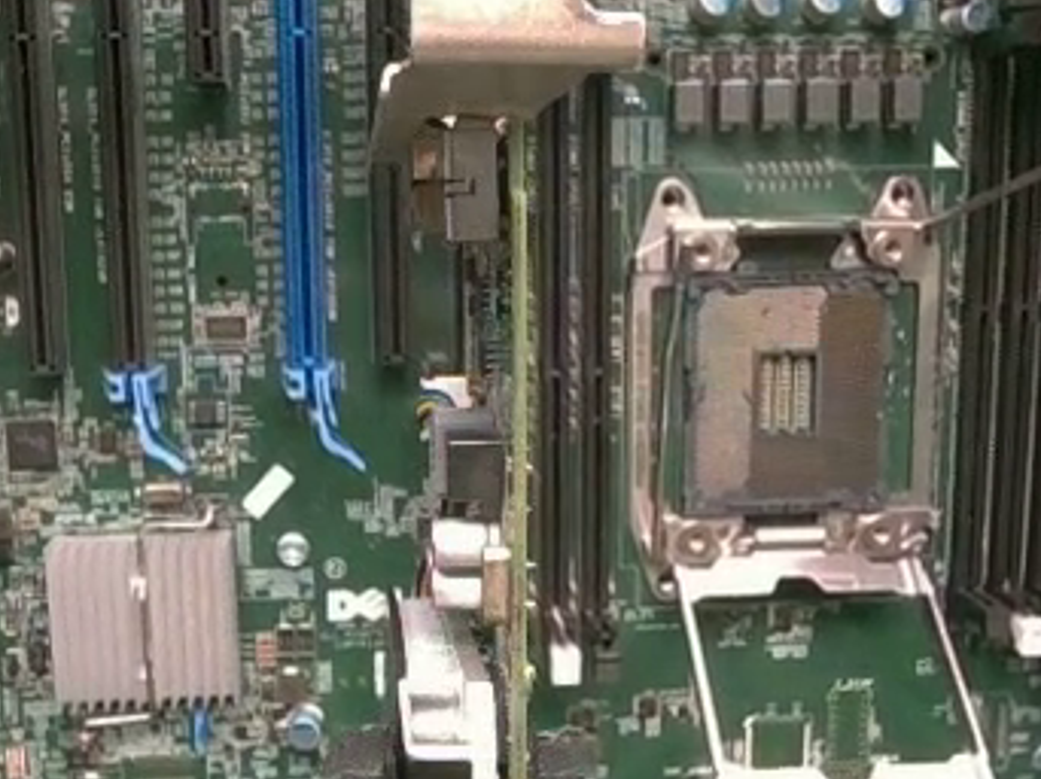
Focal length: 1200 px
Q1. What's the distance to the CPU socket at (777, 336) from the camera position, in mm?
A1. 289 mm

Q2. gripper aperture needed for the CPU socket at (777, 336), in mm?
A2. 78 mm

